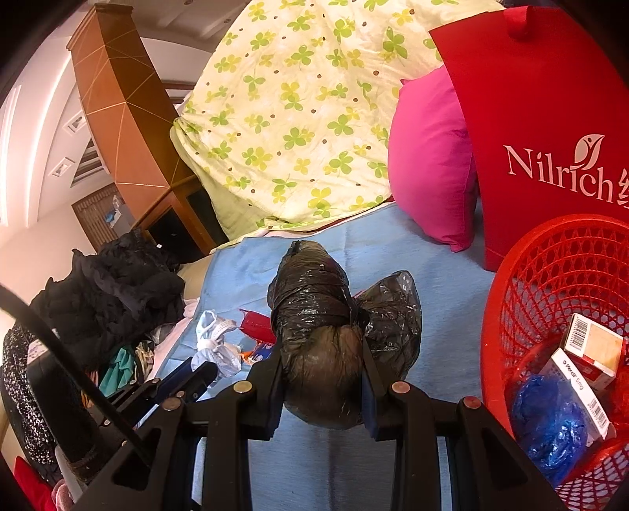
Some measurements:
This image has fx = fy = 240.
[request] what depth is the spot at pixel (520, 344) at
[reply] Approximately 16.2 centimeters
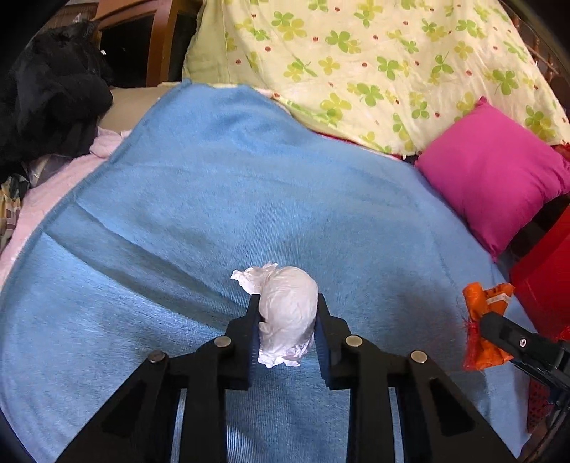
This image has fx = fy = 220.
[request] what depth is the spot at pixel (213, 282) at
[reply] Approximately 16.1 centimeters
